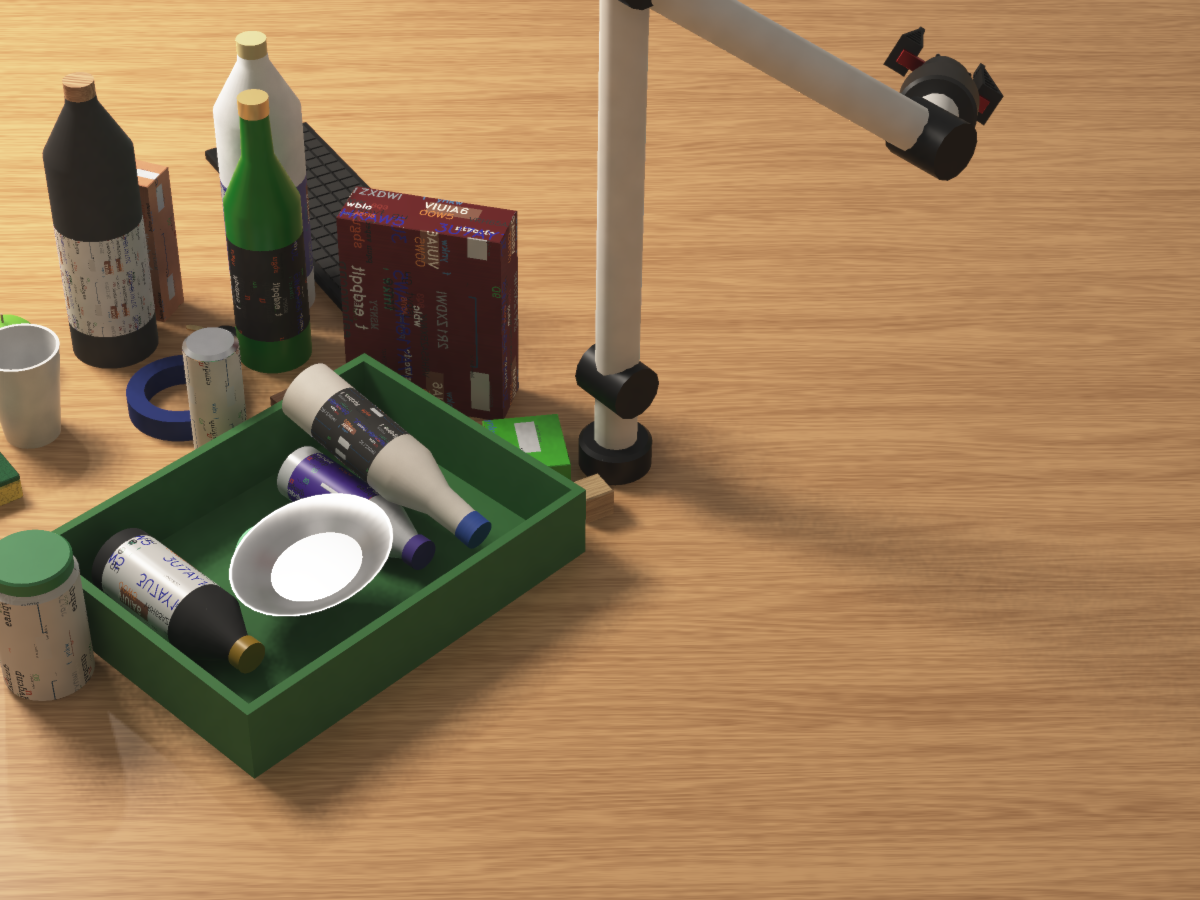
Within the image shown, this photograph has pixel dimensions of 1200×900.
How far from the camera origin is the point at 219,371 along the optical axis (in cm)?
216.2

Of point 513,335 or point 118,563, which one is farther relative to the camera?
point 513,335

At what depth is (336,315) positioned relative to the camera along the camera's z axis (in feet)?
7.991

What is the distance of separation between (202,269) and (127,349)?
185 mm

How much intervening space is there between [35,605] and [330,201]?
0.800m

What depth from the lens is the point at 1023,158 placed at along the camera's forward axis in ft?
8.872

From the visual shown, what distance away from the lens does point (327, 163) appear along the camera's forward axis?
264.1cm

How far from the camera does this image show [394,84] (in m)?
2.816

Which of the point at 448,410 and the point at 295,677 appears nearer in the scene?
the point at 295,677

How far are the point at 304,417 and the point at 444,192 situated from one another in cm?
57.2

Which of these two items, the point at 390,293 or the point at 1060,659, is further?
the point at 390,293

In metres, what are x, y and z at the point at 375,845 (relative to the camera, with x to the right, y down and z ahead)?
(-0.182, 0.320, 1.863)

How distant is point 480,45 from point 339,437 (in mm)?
935

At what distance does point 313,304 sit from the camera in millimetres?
2451

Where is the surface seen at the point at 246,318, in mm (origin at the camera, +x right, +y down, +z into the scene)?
(-356, -132, 2319)

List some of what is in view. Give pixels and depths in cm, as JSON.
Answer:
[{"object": "cup", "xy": [29, 385], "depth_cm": 219.6}, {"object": "box", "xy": [433, 295], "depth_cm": 222.1}]

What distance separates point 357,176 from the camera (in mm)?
2624

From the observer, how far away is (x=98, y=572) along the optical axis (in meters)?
2.043
